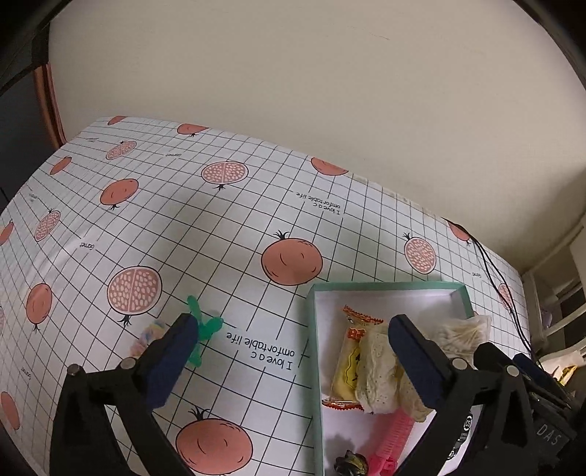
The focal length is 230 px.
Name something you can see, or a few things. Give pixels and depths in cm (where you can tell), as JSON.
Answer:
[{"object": "pastel sweet wrapper", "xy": [148, 337]}, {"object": "yellow snack packet", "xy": [348, 370], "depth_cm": 15.4}, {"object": "tablecloth", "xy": [176, 220], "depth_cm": 25.7}]

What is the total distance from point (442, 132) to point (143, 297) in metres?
0.462

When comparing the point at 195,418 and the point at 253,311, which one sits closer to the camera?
the point at 195,418

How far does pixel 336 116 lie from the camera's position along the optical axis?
313mm

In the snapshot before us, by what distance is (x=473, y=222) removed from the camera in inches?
12.78

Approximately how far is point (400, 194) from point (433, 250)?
0.114 metres

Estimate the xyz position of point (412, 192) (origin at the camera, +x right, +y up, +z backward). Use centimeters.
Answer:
(22.1, 9.0, -34.6)

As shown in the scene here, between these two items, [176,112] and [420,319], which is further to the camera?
[176,112]

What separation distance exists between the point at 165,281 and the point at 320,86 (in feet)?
1.133

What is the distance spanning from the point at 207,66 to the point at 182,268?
36.9cm

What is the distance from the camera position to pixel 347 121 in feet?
1.025

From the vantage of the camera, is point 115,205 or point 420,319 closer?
point 420,319

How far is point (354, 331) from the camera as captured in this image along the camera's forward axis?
176mm

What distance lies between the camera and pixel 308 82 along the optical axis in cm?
28.6

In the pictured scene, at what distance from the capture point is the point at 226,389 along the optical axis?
6.18 inches

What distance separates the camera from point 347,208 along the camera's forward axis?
0.302 meters

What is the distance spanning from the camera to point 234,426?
137 millimetres

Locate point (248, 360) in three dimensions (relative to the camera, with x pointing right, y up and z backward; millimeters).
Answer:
(-34, -103, -175)
